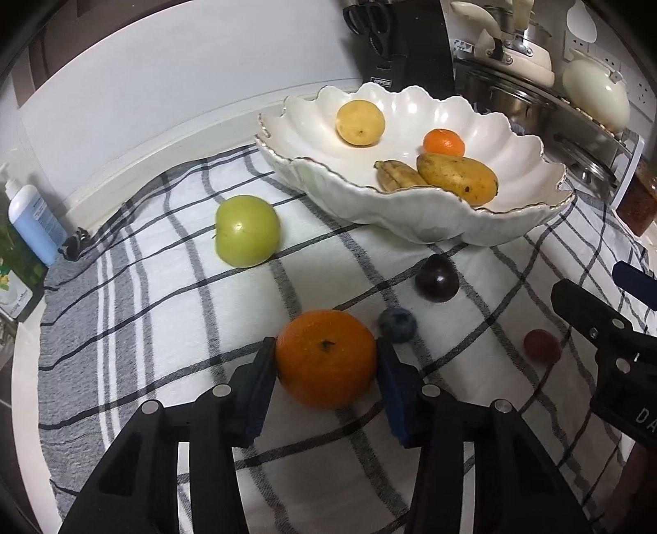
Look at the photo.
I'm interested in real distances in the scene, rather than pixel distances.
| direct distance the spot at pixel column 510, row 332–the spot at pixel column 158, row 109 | 0.445 m |
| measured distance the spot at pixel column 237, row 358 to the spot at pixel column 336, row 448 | 0.075 m |
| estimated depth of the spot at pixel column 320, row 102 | 0.247 m |
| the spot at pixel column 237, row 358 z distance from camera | 0.136 m |
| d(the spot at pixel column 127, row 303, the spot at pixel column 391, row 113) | 0.359 m |
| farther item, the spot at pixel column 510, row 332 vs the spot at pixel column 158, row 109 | the spot at pixel column 158, row 109 |
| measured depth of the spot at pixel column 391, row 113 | 0.269 m |
